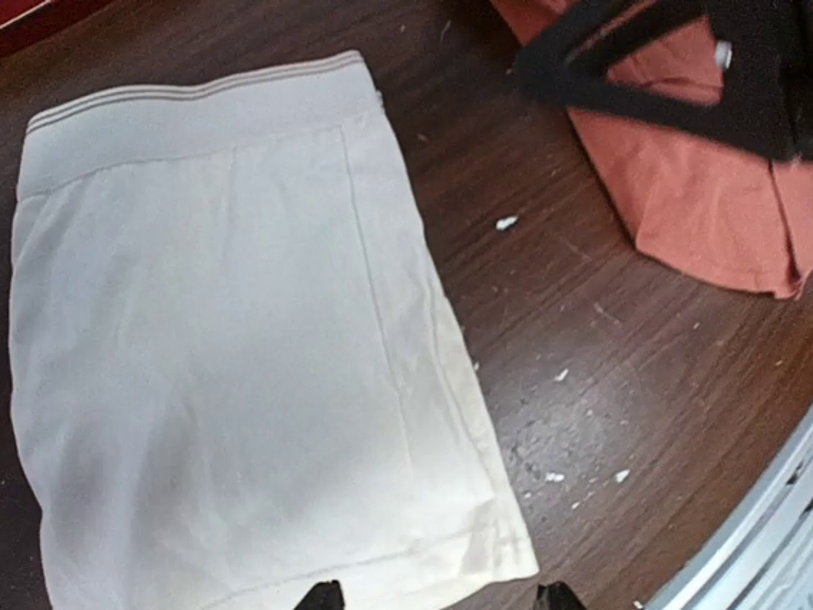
**Is the cream fabric at (x=253, y=422) misaligned with the gripper's pointing axis by more than 50 mm?
[A] Yes
[B] No**
[A]

**Based on this photo, does the end effector appear right of the orange garment at (x=740, y=221)?
[A] Yes
[B] No**
[B]

**Can you tell me whether moving the gripper 40 mm forward would leave its fingertips short of the cream fabric at (x=253, y=422)?
[A] Yes
[B] No**
[A]

**Should the gripper move down or up in the image to stay away from the orange garment at (x=740, y=221)?
[A] down
[B] up**
[A]

